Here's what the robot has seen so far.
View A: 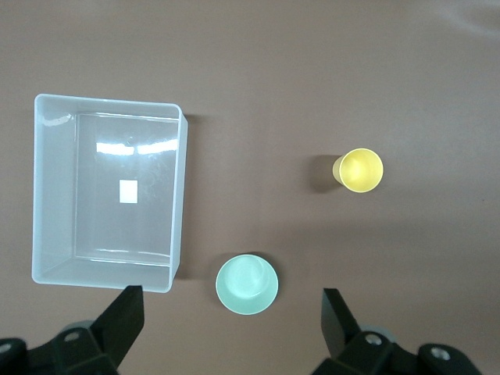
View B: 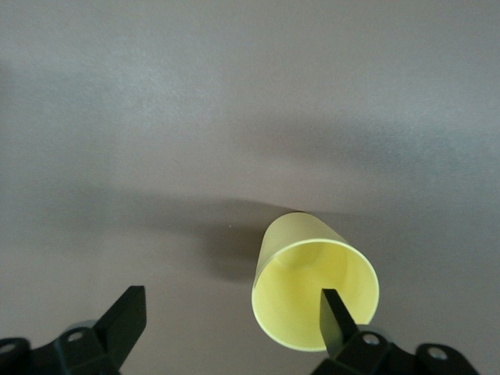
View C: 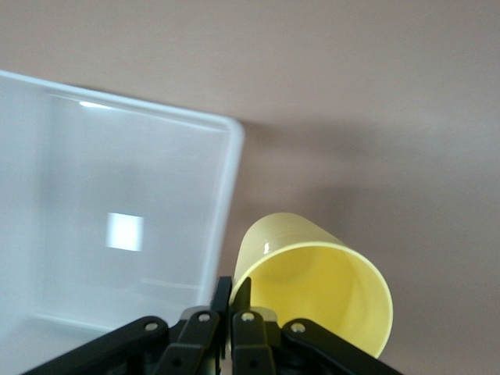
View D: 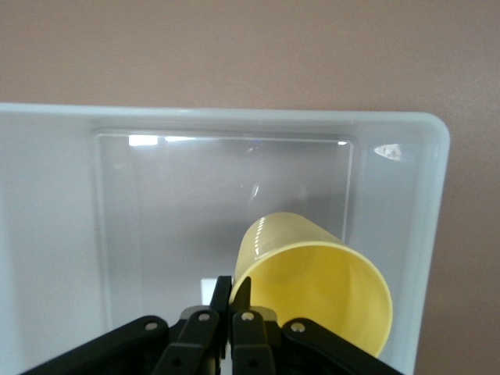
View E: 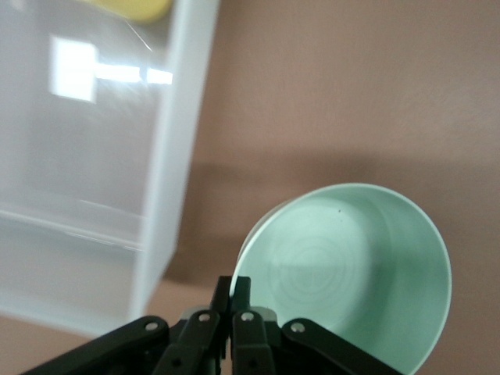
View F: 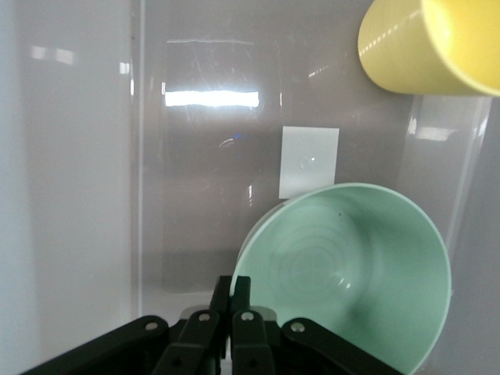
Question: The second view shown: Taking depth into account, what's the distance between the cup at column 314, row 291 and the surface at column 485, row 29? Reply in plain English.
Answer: That's roughly 23.2 centimeters.

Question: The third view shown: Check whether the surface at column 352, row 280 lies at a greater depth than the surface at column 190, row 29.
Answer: No.

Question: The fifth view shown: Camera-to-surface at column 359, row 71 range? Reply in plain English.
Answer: Roughly 24.2 centimeters from the viewpoint.

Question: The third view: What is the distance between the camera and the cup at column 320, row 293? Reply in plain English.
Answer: 19.3 centimeters.

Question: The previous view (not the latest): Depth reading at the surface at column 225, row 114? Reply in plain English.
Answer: Maybe 25.6 centimeters.

